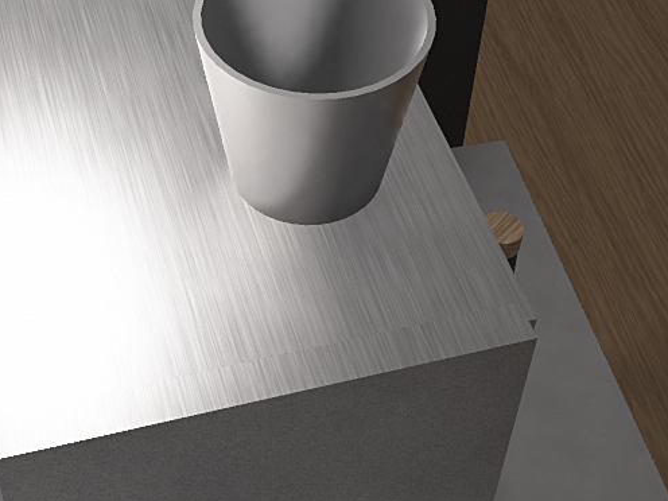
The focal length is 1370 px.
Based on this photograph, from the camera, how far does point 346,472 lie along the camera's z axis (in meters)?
0.55

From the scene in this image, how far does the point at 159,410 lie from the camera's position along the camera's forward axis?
0.48m

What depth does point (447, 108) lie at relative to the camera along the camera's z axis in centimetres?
157.5

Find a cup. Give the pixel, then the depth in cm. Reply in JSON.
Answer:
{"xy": [311, 46], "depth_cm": 56.0}

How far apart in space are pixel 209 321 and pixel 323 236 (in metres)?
0.06

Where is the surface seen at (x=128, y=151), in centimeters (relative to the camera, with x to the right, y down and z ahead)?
(-8.5, -4.1, 56.7)

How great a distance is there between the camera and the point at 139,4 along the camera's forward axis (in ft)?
2.06

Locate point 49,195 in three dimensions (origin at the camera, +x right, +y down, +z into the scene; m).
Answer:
(-0.115, -0.022, 0.549)

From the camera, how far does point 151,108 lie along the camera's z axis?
1.916ft

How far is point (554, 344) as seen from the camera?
4.187 ft

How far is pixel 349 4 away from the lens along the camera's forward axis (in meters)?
0.54

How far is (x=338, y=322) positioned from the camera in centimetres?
51.5
